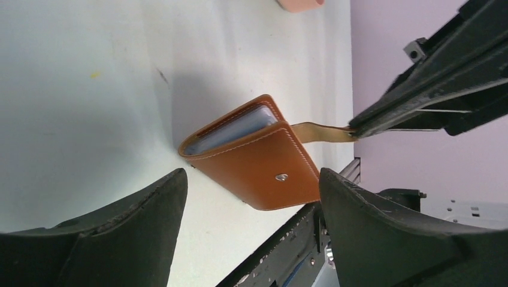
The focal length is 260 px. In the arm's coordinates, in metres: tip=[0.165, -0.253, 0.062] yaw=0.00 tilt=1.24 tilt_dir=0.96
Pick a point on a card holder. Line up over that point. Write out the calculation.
Card holder: pixel (262, 167)
Spot straight below the gripper: (196, 171)
Gap right in the picture ≈ 0.025 m
Gap up in the picture ≈ 0.002 m
Picture right, in the arm's axes = (cos(yaw), sin(yaw)) = (cos(0.00), sin(0.00)) = (1.000, 0.000)
Picture up, in the arm's axes = (-sin(yaw), cos(yaw)) = (0.000, 1.000)
Move = gap right · picture right + gap up · picture up = 0.025 · (1.000, 0.000) + 0.002 · (0.000, 1.000) = (0.025, 0.002) m
Target = tip + move = (0.165, -0.253) + (0.025, 0.002) = (0.190, -0.251) m
Length of the move = √(0.025² + 0.002²) = 0.025 m
Already lined up (within 0.02 m)? 0.025 ≥ 0.02, so no
